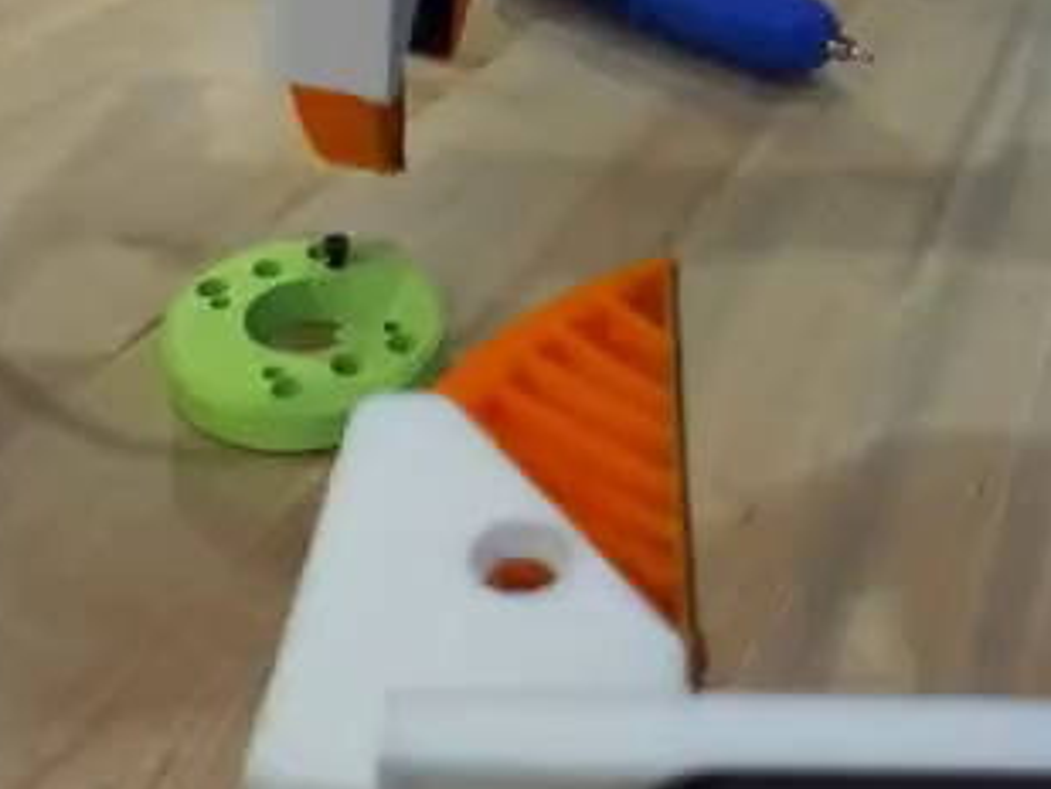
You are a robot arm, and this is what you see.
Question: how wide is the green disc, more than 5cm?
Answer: yes

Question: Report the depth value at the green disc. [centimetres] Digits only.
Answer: 41.8

